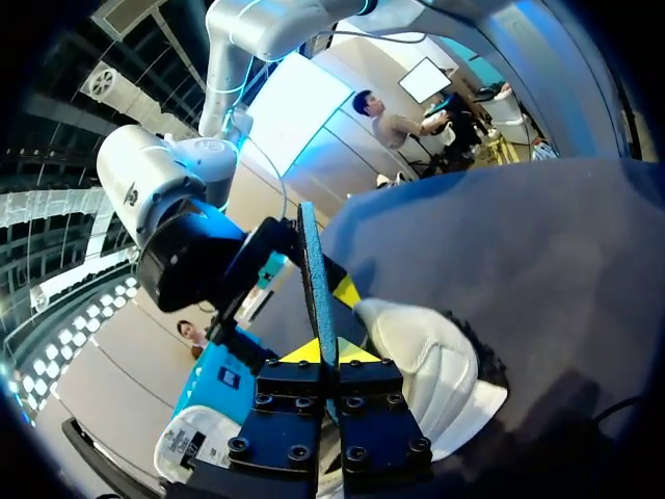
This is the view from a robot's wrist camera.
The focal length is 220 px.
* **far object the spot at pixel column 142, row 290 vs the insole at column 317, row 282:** the spot at pixel column 142, row 290
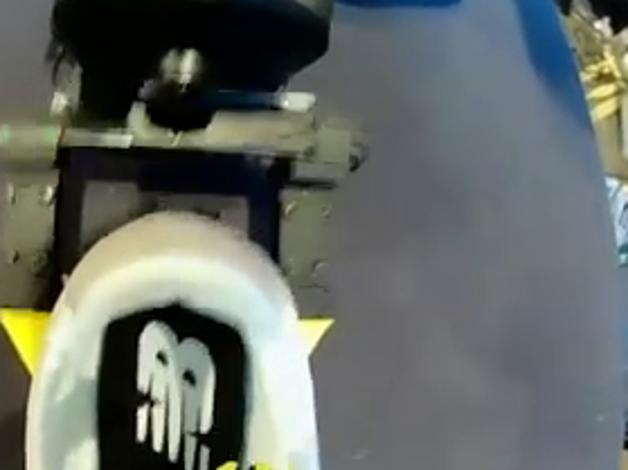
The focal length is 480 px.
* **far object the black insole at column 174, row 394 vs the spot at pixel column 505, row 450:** the spot at pixel column 505, row 450
